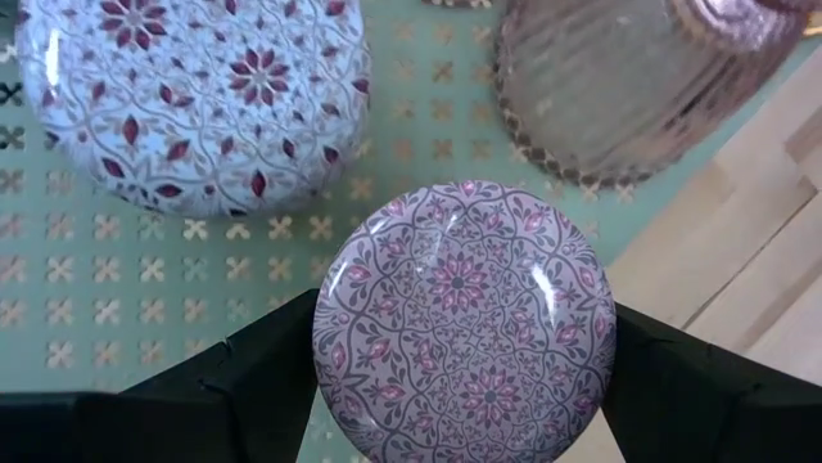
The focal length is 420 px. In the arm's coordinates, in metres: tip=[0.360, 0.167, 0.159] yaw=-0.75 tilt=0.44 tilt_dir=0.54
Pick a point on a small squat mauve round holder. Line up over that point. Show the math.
Small squat mauve round holder: at (465, 320)
Going straight down, the gripper lands at: (452, 307)
Offset right in the image: about -0.003 m
Offset up in the image: about 0.000 m
Image right, in the arm's axes = (cos(yaw), sin(yaw)) = (cos(-0.75), sin(-0.75)) = (0.732, -0.682)
Image up, in the arm's axes = (-sin(yaw), cos(yaw)) = (0.682, 0.732)
Move = offset right * image right + offset up * image up = -0.003 * (0.732, -0.682) + 0.000 * (0.682, 0.732) = (-0.002, 0.002) m
Goal = tip + move = (0.360, 0.167) + (-0.002, 0.002) = (0.358, 0.169) m
Length of the move = sqrt((-0.002)^2 + 0.002^2) = 0.003 m
Lined up already (within 0.02 m)? 0.003 < 0.02, so yes
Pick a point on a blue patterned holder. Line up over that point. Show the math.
Blue patterned holder: at (193, 95)
Going straight down, the gripper lands at: (452, 307)
Offset right in the image: about -0.054 m
Offset up in the image: about 0.042 m
Image right, in the arm's axes = (cos(yaw), sin(yaw)) = (cos(-0.75), sin(-0.75)) = (0.732, -0.682)
Image up, in the arm's axes = (-sin(yaw), cos(yaw)) = (0.682, 0.732)
Move = offset right * image right + offset up * image up = -0.054 * (0.732, -0.682) + 0.042 * (0.682, 0.732) = (-0.011, 0.068) m
Goal = tip + move = (0.360, 0.167) + (-0.011, 0.068) = (0.349, 0.235) m
Length of the move = sqrt((-0.011)^2 + 0.068^2) = 0.069 m
Lined up already (within 0.02 m)? 0.069 >= 0.02, so no
